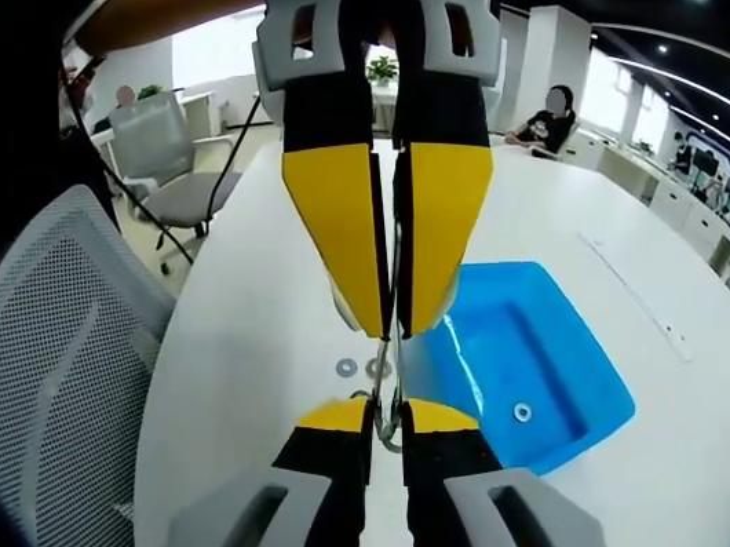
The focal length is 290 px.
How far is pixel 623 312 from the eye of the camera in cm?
25.9

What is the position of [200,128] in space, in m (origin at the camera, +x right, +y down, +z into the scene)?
(-2.378, -2.006, 3.284)

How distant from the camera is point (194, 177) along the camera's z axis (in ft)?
4.317

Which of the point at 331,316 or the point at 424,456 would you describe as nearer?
the point at 424,456

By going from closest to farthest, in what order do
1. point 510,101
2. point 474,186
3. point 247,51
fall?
point 474,186, point 247,51, point 510,101

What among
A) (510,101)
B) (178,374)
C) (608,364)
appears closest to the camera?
(608,364)

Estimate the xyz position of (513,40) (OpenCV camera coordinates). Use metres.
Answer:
(2.176, -3.608, 2.972)

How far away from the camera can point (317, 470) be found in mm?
62

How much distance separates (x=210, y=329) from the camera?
230 mm

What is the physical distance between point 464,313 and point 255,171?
46.5cm

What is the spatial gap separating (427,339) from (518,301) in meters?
0.106

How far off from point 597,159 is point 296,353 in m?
3.304

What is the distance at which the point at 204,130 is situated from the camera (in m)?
3.336

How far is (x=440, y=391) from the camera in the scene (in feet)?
0.648

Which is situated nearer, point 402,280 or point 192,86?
point 402,280

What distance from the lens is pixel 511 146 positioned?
1.887m

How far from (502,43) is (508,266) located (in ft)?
0.665

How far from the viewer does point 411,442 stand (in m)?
0.076

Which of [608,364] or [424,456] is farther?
[608,364]

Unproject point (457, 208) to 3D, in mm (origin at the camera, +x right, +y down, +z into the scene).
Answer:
(22, -15, 66)

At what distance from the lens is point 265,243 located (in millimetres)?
333

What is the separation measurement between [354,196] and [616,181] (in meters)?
3.350

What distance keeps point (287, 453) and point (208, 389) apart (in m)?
0.159
